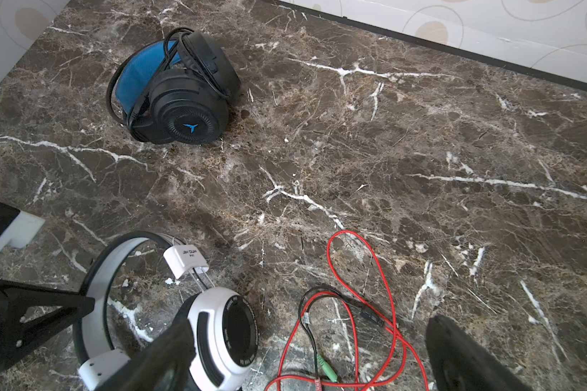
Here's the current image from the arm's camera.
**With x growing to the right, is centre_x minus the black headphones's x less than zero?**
No

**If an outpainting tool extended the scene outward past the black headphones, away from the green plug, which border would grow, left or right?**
Left

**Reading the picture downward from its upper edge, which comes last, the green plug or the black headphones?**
The green plug

